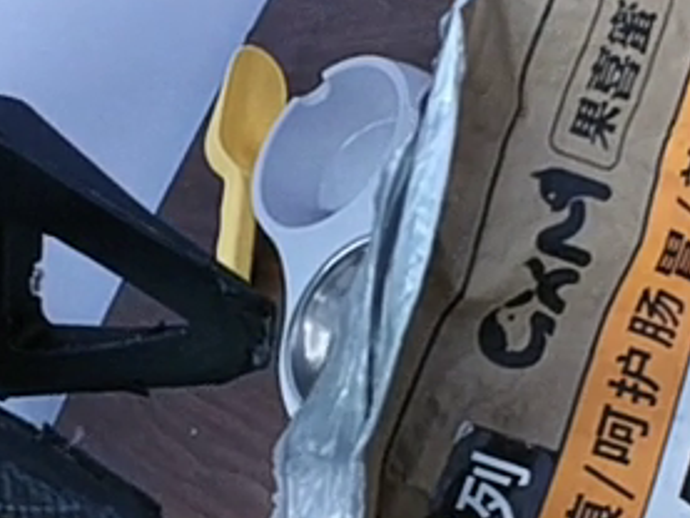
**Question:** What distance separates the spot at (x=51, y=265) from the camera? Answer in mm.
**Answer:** 745mm from the camera.

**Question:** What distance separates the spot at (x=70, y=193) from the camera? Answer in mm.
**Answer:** That's 155mm.

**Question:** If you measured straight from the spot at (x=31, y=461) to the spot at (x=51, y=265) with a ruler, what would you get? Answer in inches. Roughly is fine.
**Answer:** Approximately 27in.

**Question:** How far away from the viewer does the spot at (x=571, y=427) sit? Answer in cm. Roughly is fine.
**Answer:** Its depth is about 15cm.

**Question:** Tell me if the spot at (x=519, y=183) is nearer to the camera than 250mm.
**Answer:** yes

